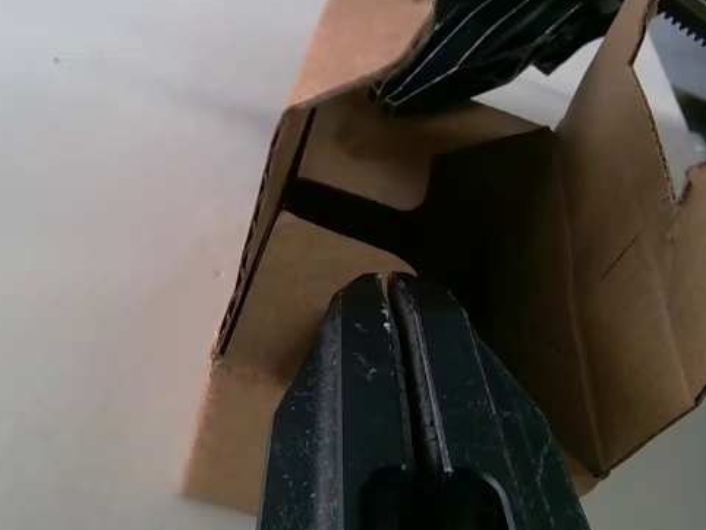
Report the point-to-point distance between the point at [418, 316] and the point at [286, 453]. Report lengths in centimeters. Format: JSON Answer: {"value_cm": 2.5}
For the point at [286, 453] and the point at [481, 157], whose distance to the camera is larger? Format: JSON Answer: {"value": "point at [481, 157]"}
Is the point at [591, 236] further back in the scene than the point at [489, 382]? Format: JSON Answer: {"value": true}
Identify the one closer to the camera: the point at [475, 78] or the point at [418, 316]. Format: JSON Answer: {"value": "point at [418, 316]"}
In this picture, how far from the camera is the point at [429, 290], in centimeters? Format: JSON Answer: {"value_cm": 8.4}
